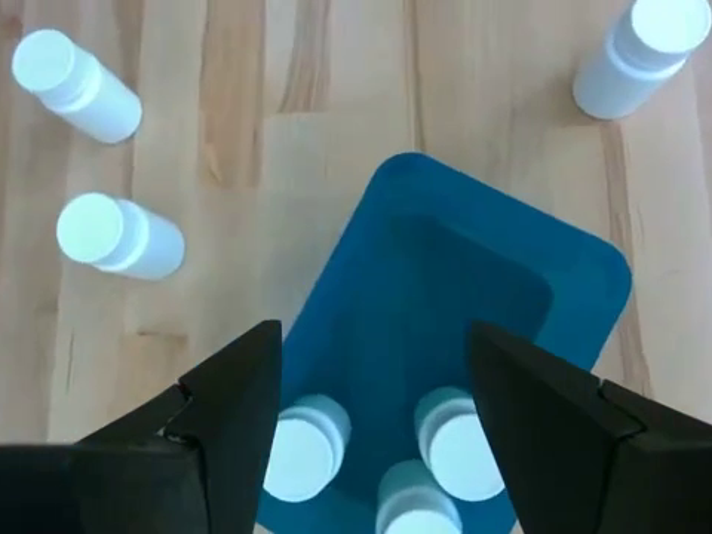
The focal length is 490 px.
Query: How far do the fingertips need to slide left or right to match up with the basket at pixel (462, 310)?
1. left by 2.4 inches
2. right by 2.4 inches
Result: 2. right by 2.4 inches
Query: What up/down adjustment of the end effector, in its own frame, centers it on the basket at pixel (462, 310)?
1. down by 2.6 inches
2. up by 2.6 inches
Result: 1. down by 2.6 inches
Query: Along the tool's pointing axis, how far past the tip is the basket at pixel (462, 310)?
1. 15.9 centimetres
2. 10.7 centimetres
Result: 1. 15.9 centimetres
